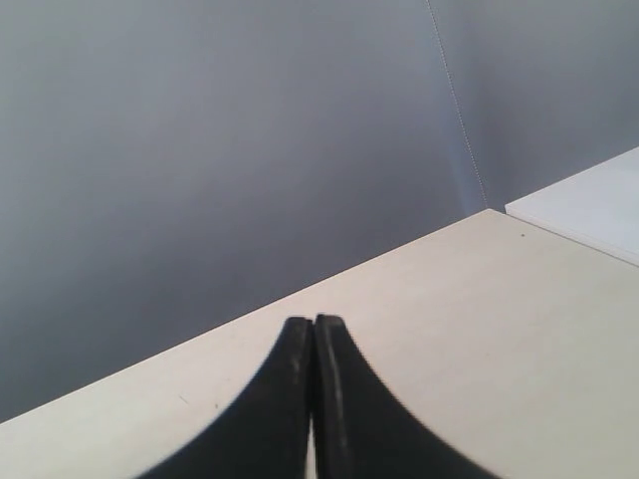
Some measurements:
relative depth point (103, 314) wrt point (634, 255) - 0.41 m
point (403, 229) depth (from camera) - 0.95 m
farther one between point (221, 453) and point (108, 102) - point (108, 102)
farther from lens, point (280, 445) or point (330, 287) - point (330, 287)
Euclidean distance point (403, 229) to point (221, 453) - 0.90 m
